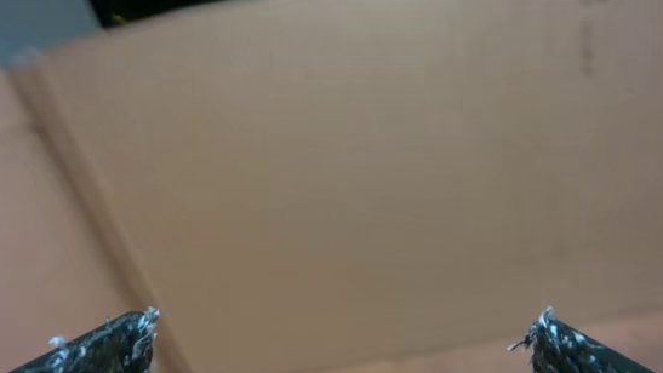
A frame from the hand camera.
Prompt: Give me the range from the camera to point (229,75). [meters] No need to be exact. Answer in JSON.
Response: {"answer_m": 0.66}

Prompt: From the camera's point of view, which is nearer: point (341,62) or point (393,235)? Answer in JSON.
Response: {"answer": "point (341,62)"}

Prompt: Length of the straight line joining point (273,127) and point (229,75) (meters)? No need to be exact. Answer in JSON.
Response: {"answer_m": 0.11}

